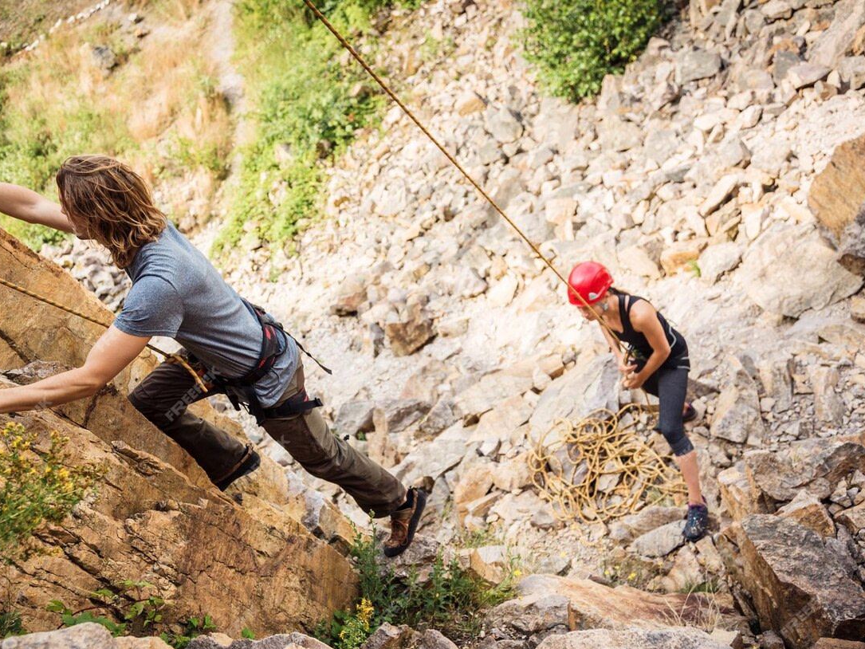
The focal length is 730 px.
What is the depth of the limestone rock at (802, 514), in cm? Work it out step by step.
Opposite edges: (780, 507), (834, 535)
Real size ≈ 36.5 cm
Apparent size = √((834 - 780)² + (535 - 507)²) = 61 px
Distance from the camera = focal length · real size / apparent size = 730 · 36.5 / 61 = 436.8 cm
